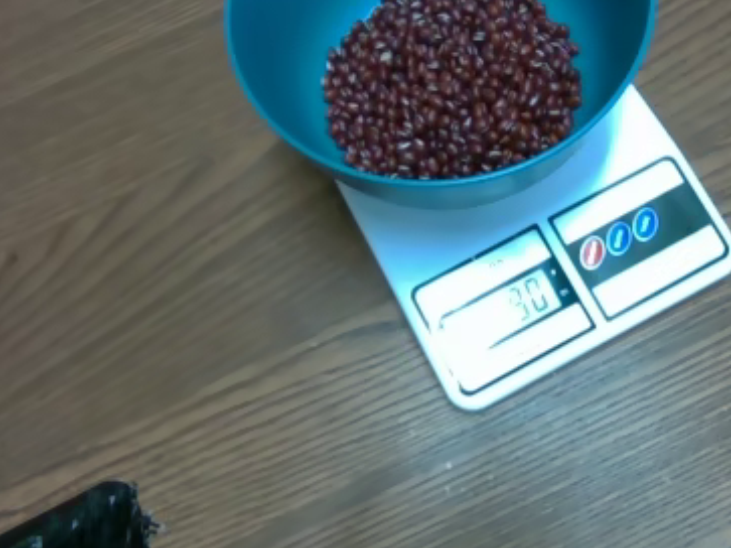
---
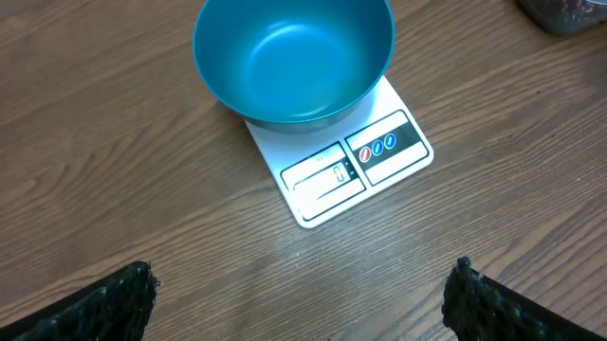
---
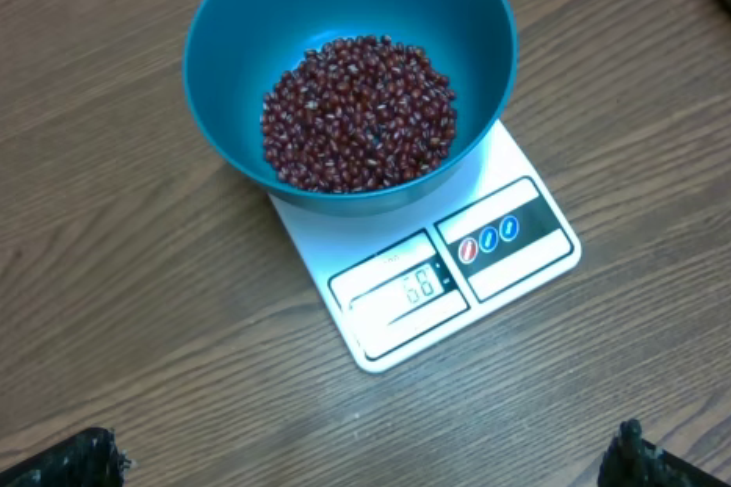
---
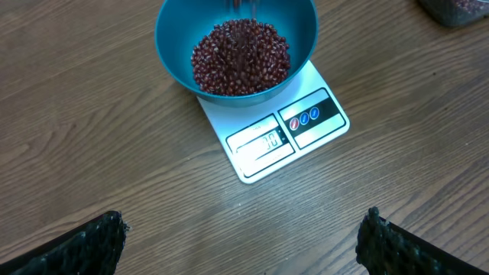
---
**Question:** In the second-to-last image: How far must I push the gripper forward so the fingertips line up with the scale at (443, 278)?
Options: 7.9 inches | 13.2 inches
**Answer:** 7.9 inches

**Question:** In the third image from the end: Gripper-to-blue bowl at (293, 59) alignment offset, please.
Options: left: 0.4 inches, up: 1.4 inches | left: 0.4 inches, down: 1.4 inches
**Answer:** left: 0.4 inches, up: 1.4 inches

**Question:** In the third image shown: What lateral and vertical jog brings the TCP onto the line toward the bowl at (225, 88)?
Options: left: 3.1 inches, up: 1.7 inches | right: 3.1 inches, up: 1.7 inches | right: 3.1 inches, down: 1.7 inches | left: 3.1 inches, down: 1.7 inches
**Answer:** left: 3.1 inches, up: 1.7 inches

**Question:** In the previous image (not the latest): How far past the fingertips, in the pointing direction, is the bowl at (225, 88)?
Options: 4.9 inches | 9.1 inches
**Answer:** 9.1 inches

